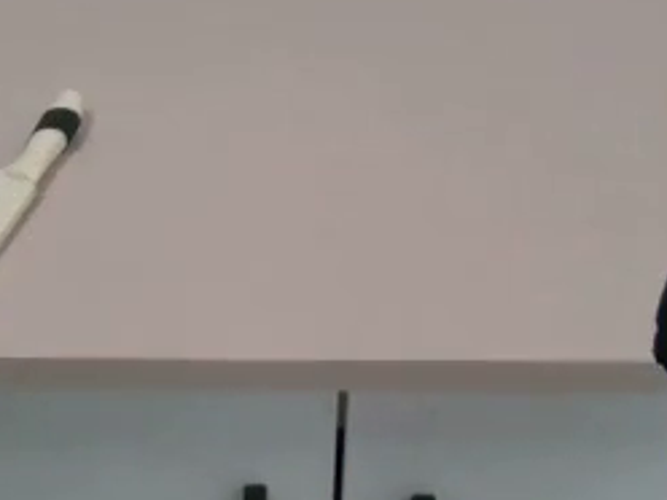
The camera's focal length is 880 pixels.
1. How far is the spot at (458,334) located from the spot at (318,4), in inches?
About 14.1 in
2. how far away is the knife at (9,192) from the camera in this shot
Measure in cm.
About 42.9 cm
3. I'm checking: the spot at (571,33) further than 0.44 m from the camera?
Yes
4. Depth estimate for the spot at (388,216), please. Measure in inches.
About 17.4 in
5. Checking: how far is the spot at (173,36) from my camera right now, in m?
About 0.604 m
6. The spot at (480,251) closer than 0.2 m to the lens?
No
